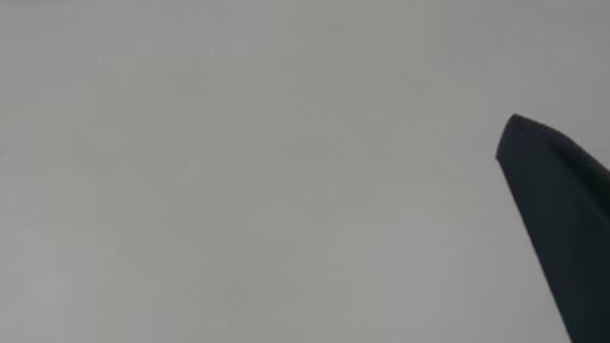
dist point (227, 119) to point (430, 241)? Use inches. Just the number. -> 4.7
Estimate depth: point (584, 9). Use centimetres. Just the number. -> 45.3
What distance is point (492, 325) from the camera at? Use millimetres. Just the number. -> 271
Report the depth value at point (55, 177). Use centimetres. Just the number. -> 29.9
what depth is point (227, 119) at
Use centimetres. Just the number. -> 34.3
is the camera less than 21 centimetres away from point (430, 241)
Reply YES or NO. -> NO
